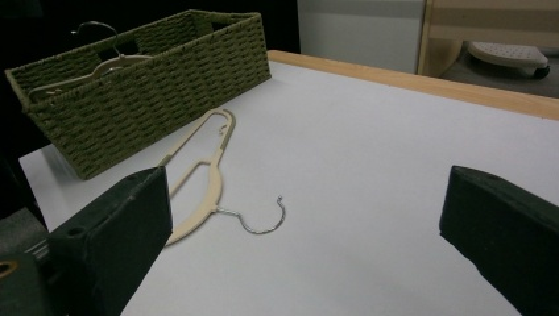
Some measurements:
Is the olive-green woven rectangular basket @ 141,92 farther from the camera than the point at 531,28, or is it the other way around? Answer in a sentence.
Answer: Measured from the camera, the farther of the olive-green woven rectangular basket @ 141,92 and the point at 531,28 is the point at 531,28.
Tell me if the point at 510,80 is farther away than the point at 132,237. Write 1 for yes and 0 for no.
Answer: 1
Quick check: how far is the point at 531,28 from the olive-green woven rectangular basket @ 141,92? No need to be exact. Answer in a sentence.
Answer: The 3D distance between the point at 531,28 and the olive-green woven rectangular basket @ 141,92 comes to 1419 millimeters.
Less than 600 millimeters between the lens and the point at 160,291? Write 1 for yes and 0 for no.
Answer: 1
How far off is the point at 58,165 from whoever took this picture? No need to be exact. Answer in a sentence.
Answer: From the look of it, the point at 58,165 is 454 millimeters from the camera.
How far from the camera would you say the point at 305,274 is? No need to be exact. Answer in a sentence.
Answer: The distance from the camera to the point at 305,274 comes out to 247 millimeters.
What's the camera depth reading for the point at 437,112? No need to be exact. Answer in a sentence.
Answer: The camera sees the point at 437,112 at a depth of 395 millimeters.
